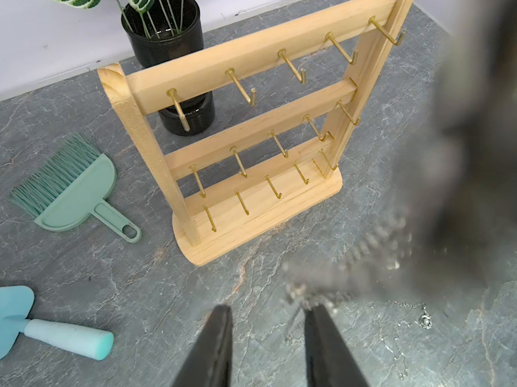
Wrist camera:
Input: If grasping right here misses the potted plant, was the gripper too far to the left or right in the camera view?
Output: right
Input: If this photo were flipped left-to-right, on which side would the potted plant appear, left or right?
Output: right
